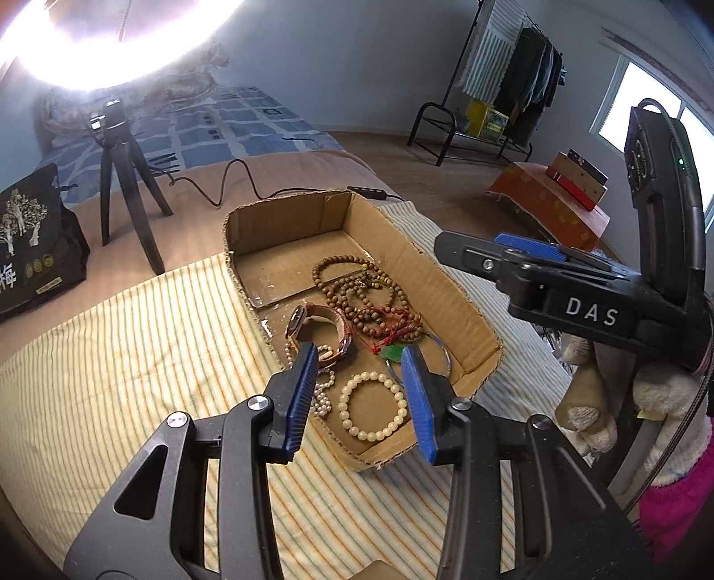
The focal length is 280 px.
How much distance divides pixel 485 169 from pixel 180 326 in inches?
92.11

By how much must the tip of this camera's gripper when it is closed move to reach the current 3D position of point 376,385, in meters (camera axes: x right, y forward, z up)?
(0.017, 0.097, -0.055)

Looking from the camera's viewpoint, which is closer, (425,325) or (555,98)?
(425,325)

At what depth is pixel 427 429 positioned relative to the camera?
0.068m

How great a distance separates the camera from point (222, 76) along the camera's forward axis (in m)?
1.006

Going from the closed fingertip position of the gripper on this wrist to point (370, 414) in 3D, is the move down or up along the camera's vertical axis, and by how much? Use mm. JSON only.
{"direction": "down", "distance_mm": 74}

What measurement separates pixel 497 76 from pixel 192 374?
230.4cm

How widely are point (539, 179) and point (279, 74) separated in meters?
1.580

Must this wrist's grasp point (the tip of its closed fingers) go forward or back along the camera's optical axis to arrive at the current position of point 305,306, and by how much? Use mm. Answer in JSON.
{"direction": "forward", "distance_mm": 113}

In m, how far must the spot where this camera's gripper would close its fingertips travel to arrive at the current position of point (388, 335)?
0.136

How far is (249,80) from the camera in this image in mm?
1107

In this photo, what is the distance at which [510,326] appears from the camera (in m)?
0.333

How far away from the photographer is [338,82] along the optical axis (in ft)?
4.550

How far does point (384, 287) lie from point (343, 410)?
152 mm

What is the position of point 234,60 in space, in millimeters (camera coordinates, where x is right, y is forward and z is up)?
(-638, 965, 1148)

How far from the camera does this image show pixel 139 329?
20.0 centimetres

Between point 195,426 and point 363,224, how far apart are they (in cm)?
29.4

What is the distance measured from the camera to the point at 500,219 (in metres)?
1.347

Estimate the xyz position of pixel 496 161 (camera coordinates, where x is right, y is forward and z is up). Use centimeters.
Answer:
(138.9, 231.8, 120.9)

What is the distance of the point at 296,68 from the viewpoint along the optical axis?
3.890 feet

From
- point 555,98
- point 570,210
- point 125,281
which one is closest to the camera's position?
point 125,281

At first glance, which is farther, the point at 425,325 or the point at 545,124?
the point at 545,124

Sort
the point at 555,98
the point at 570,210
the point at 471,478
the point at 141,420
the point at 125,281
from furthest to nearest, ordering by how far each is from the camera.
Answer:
the point at 555,98, the point at 570,210, the point at 125,281, the point at 141,420, the point at 471,478

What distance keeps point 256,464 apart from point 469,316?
0.237m

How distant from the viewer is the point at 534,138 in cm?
217.0

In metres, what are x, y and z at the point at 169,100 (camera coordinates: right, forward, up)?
(-0.662, 0.637, 0.641)

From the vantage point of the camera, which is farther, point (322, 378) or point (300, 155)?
point (300, 155)
